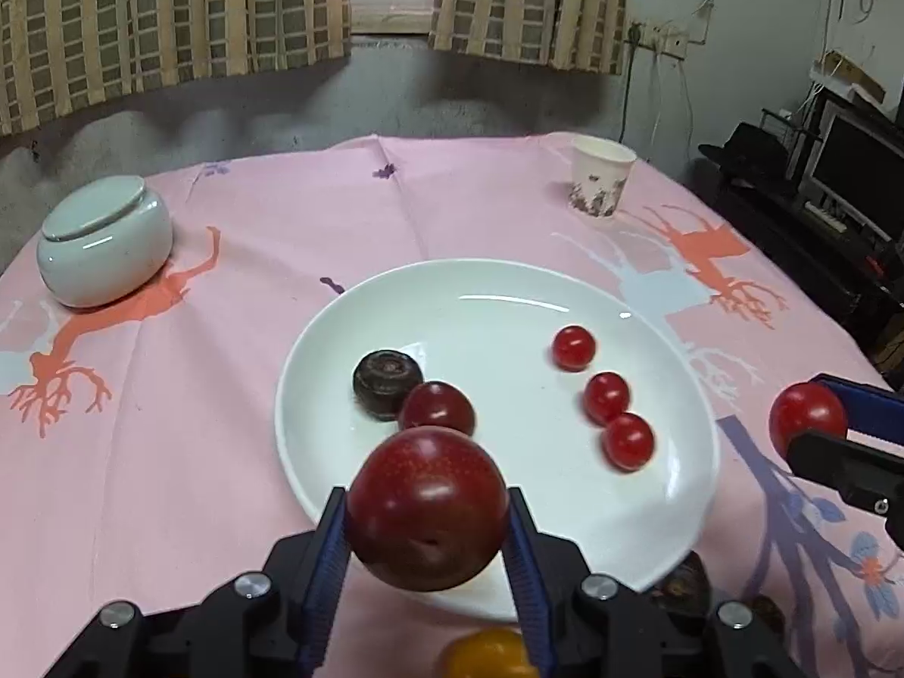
Question: If a robot asked for the item further left, in the camera's view, chose wrongly, which did it take, the paper cup or the pale green lidded jar?
Answer: The paper cup

Question: Is the horizontal gap from the paper cup to the right edge bigger than half the image width?
Answer: No

Question: Suppose a tracker confused the two and placed the dark red plum at the pale green lidded jar's location. In the image, is its error toward the right or left?
Answer: Left

Question: The left gripper takes the pale green lidded jar and the right gripper takes the dark red plum, both held across their width. Which gripper is closed further, right arm or left arm?
Answer: Right arm

